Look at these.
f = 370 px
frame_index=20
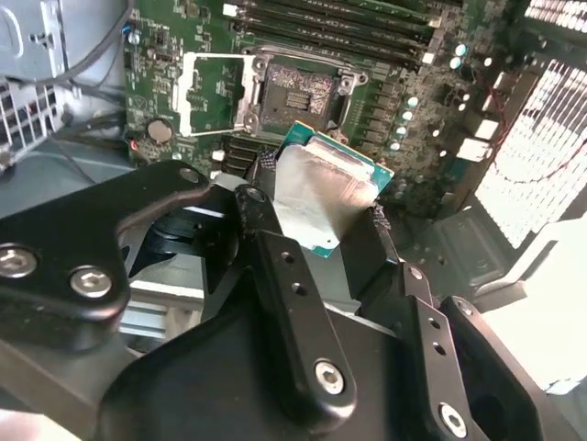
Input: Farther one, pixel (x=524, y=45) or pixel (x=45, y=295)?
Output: pixel (x=524, y=45)
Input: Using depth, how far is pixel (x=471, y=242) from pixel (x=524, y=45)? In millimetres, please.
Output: roughly 152 mm
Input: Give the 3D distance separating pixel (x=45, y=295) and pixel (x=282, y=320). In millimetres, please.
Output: roughly 39 mm
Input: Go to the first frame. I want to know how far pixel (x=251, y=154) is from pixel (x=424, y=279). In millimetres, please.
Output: roughly 240 mm
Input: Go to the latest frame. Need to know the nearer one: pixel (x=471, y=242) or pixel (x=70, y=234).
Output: pixel (x=70, y=234)
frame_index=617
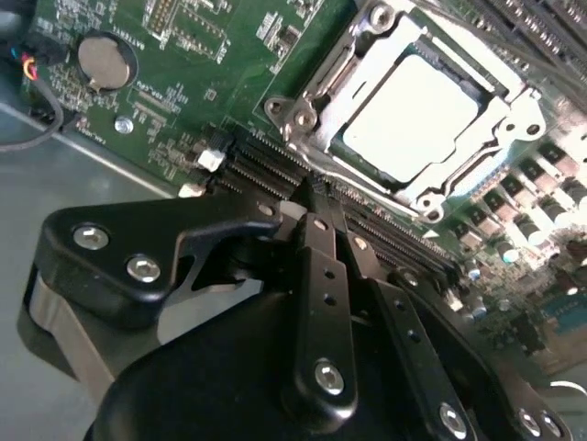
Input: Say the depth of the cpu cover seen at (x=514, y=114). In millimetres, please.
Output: roughly 145 mm
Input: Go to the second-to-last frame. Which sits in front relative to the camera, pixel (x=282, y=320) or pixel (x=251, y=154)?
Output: pixel (x=282, y=320)
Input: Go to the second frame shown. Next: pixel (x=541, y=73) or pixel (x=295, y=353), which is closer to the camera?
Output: pixel (x=295, y=353)
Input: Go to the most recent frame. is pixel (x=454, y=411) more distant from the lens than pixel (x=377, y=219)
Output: no
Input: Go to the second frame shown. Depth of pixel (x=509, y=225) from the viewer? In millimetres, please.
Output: roughly 182 mm
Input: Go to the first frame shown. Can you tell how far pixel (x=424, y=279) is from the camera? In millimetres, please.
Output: roughly 119 mm
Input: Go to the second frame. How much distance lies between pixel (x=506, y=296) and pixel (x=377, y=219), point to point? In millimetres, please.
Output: roughly 99 mm
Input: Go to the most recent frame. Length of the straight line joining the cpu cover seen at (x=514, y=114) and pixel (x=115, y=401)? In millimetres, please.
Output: roughly 163 mm
